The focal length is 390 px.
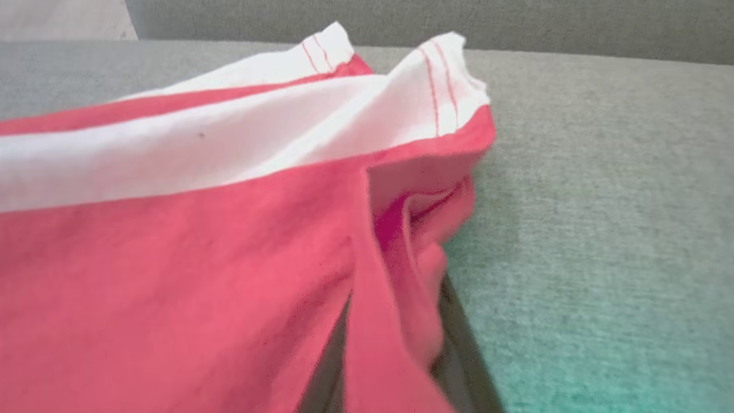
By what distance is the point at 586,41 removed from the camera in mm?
267

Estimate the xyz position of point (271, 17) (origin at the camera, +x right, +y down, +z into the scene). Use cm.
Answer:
(-7.2, -14.3, 30.2)

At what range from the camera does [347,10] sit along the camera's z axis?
11.29 inches

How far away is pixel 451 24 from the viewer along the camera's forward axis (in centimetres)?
27.7

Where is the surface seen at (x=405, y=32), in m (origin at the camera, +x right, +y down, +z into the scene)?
(0.028, -0.128, 0.287)

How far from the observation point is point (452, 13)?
0.897 feet

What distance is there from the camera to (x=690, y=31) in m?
0.255

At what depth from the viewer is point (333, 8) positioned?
0.947 feet

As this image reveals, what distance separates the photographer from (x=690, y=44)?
0.854ft

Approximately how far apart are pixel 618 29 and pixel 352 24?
19.0 cm

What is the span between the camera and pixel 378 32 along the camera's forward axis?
0.291 metres

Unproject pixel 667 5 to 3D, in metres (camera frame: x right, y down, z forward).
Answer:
(0.205, -0.138, 0.248)

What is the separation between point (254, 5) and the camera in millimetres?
298
